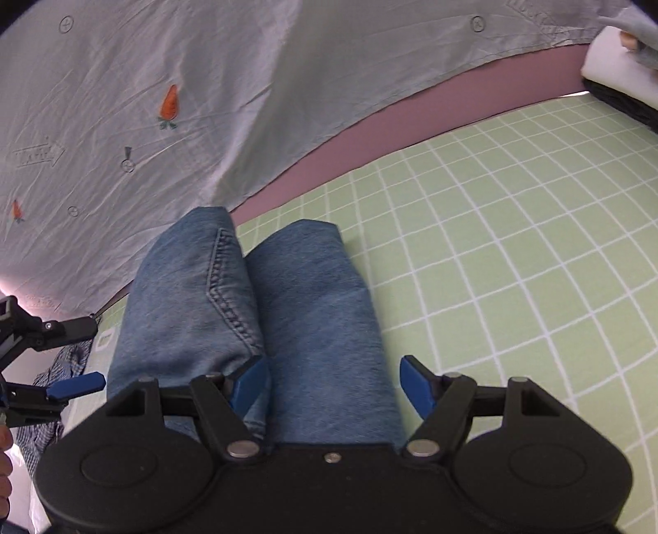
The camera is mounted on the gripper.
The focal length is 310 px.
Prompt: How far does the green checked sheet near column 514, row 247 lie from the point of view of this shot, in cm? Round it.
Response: 22 cm

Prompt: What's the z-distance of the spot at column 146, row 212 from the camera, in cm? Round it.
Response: 47 cm

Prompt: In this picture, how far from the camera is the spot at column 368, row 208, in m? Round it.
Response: 0.33 m

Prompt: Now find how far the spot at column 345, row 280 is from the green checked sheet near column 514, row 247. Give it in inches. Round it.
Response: 6 in

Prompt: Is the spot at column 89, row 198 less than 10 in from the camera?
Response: no

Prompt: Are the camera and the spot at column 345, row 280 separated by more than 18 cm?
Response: yes

